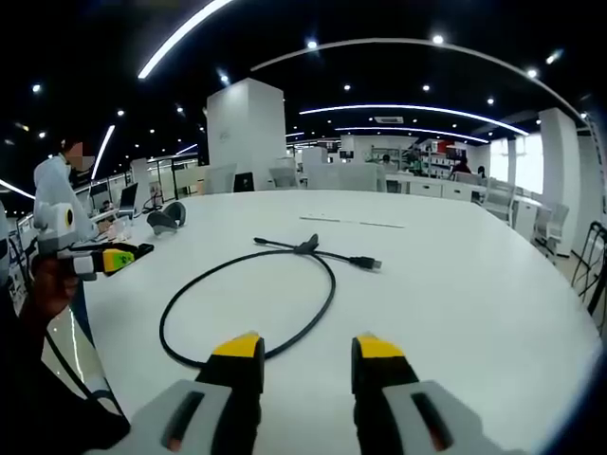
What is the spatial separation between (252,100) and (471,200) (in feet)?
11.25

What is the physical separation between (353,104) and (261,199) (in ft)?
15.61

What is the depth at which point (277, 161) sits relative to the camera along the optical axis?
279.7 centimetres

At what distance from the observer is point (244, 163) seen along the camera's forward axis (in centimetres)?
286.5

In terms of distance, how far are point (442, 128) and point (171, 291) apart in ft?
23.61

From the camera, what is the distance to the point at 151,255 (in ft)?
1.30

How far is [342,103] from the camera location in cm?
421.9

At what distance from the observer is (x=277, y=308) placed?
22.4cm

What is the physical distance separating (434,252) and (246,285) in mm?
338

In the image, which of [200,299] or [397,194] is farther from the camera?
[397,194]

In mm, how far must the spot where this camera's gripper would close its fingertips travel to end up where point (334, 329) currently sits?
72

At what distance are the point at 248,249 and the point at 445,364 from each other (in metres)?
0.38

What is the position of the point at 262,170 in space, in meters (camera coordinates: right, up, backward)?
(-0.708, 1.162, -3.051)

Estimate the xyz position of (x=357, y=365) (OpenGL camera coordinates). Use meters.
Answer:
(0.024, -0.059, -0.079)

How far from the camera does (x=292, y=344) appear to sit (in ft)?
0.56

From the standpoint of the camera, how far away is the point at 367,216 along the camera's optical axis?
0.57 metres

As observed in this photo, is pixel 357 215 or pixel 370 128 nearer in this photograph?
pixel 357 215

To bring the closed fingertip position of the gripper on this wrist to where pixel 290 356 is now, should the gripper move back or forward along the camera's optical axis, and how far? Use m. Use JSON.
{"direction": "forward", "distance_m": 0.030}

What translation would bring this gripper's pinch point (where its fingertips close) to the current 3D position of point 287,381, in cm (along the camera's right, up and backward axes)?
(-2.6, -5.8, -0.5)

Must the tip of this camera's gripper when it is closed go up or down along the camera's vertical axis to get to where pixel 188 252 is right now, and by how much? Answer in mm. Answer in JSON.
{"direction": "up", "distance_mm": 30}

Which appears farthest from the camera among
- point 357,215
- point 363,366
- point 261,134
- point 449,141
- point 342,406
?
point 449,141

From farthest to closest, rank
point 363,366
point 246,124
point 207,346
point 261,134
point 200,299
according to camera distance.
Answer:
point 261,134
point 246,124
point 200,299
point 207,346
point 363,366

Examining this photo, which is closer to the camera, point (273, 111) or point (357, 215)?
point (357, 215)

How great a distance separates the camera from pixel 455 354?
0.12 meters

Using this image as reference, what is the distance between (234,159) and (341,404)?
11.012 feet

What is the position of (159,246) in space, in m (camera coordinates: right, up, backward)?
(-0.410, -0.015, -0.452)

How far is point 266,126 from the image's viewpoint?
9.597ft
